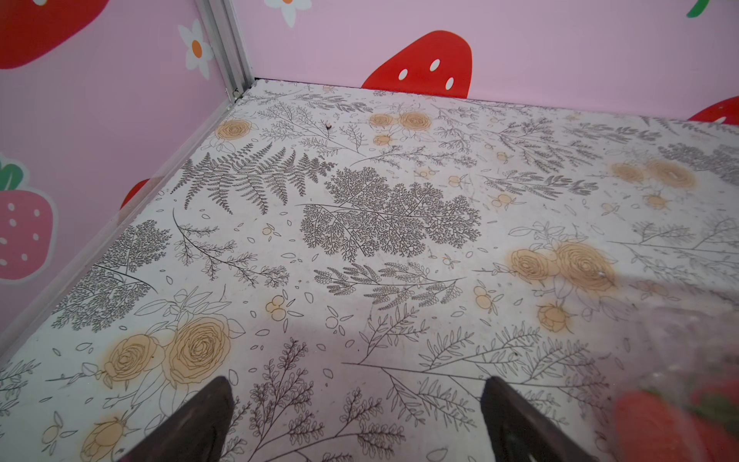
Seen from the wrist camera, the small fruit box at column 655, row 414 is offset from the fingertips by 13 centimeters right.
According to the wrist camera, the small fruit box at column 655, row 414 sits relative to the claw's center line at 3 centimeters down.
